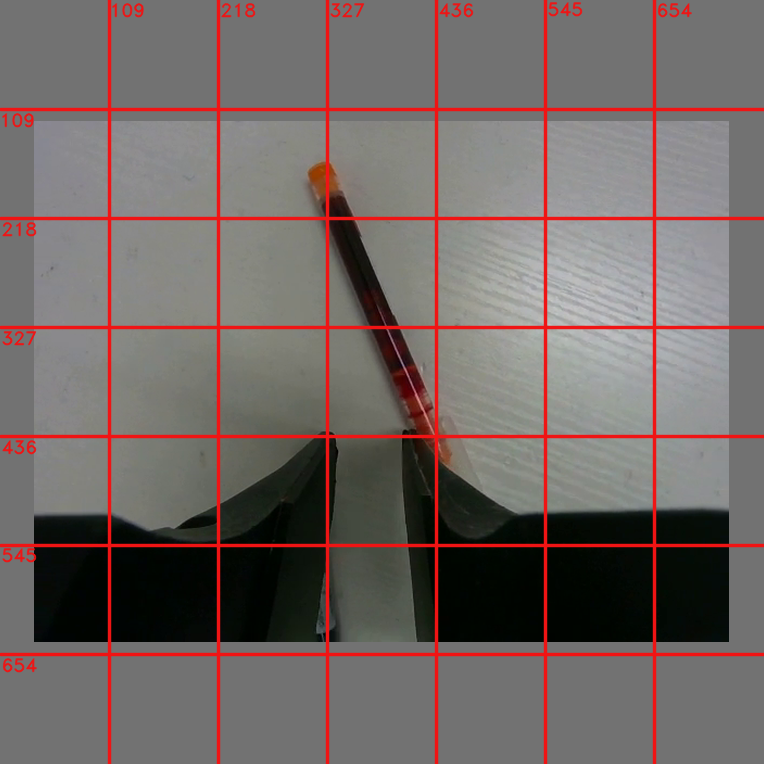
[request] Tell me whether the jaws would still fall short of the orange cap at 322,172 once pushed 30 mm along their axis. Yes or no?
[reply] Yes
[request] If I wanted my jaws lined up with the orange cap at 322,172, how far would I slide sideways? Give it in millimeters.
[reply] Left 16 mm
